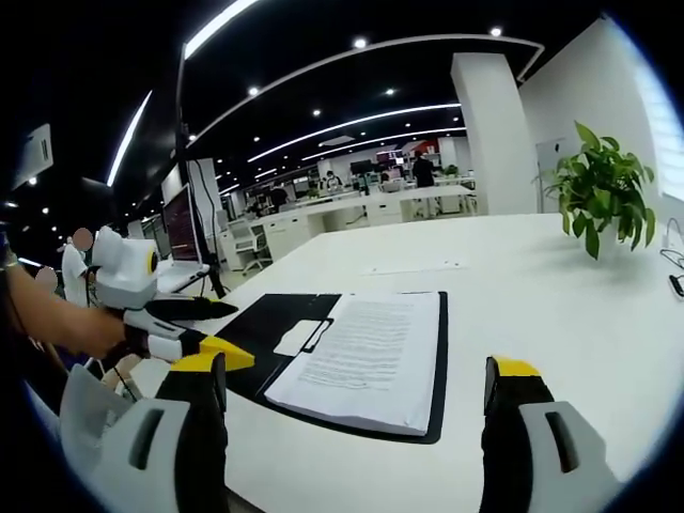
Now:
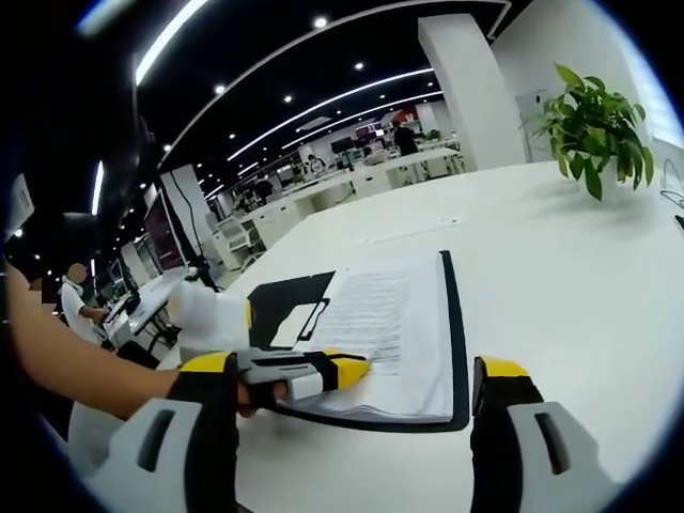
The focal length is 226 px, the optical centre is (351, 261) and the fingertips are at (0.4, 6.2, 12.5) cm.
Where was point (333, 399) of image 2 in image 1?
[329, 405]
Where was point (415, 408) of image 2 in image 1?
[402, 421]
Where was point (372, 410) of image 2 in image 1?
[362, 419]
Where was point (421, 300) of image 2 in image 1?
[416, 332]
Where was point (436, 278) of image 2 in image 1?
[432, 315]
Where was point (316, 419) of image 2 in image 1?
[311, 420]
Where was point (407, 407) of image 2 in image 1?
[395, 419]
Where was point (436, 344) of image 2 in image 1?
[426, 371]
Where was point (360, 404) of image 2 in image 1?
[353, 412]
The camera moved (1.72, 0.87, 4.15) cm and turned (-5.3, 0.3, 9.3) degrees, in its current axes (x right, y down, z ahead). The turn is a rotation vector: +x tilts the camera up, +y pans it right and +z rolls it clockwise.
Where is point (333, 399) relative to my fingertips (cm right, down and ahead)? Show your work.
Same point in image 1: (329, 405)
Lens distortion: too large to triangulate
Depth: about 20.2 cm
Right of the camera: about -1.8 cm
Down from the camera: about 14.2 cm
Offset = (right, down, depth) - fingertips = (-1.8, 14.2, 20.2) - (0.4, 6.2, 12.5) = (-2.2, 8.0, 7.7) cm
Between the fingers? no
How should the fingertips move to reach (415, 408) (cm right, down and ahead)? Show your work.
Same point in image 1: (402, 421)
Lens distortion: too large to triangulate
Depth: about 16.3 cm
Right of the camera: about 5.6 cm
Down from the camera: about 12.9 cm
Offset = (right, down, depth) - fingertips = (5.6, 12.9, 16.3) - (0.4, 6.2, 12.5) = (5.2, 6.7, 3.8) cm
Between the fingers? no
